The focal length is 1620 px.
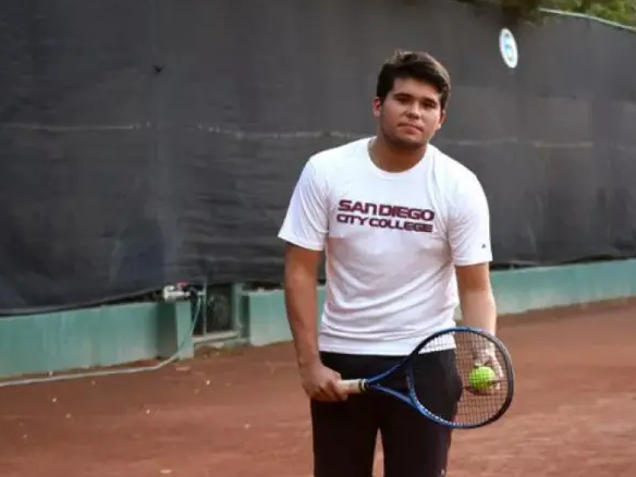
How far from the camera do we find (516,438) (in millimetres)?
8689

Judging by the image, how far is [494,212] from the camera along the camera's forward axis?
16982 mm

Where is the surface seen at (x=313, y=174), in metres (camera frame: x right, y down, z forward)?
(-0.01, -0.18, 4.62)

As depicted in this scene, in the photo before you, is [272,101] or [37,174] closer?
[37,174]

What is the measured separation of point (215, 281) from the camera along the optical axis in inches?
518

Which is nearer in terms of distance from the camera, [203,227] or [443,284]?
[443,284]

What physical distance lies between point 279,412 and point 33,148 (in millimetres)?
2879

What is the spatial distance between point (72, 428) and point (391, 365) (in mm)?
5072

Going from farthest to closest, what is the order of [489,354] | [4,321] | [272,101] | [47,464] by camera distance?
[272,101] > [4,321] > [47,464] > [489,354]

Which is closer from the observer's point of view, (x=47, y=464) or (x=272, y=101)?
(x=47, y=464)

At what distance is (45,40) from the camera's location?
11.5 m

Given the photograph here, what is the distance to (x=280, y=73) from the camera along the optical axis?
1379 centimetres

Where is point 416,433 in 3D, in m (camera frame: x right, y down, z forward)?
(0.28, 0.56, 4.63)

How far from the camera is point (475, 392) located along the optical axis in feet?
14.9

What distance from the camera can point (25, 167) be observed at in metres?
11.4

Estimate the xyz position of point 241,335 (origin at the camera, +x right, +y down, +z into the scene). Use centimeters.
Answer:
(-65, 82, 1363)

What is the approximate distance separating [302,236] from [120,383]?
6.99 m

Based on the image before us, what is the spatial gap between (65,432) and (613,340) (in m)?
6.75

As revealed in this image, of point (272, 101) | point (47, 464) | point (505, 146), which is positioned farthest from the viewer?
point (505, 146)

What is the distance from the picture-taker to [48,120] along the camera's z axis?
11.5 meters

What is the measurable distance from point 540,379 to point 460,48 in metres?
5.91

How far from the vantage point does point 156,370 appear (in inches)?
480

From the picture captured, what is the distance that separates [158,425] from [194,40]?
4305 mm
